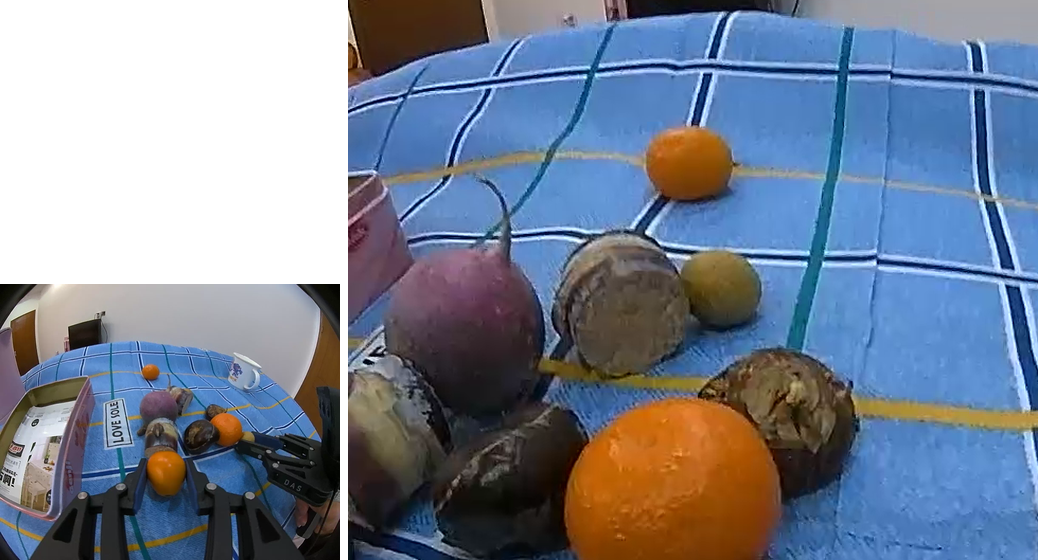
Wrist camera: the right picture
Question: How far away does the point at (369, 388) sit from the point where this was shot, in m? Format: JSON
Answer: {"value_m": 0.161}

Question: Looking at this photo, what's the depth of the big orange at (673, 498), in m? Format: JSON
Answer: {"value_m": 0.117}

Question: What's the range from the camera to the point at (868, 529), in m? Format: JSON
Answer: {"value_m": 0.143}

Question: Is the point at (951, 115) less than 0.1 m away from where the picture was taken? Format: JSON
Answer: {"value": false}

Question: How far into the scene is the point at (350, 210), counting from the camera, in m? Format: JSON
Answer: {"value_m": 0.260}

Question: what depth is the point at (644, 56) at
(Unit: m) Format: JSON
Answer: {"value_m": 0.397}

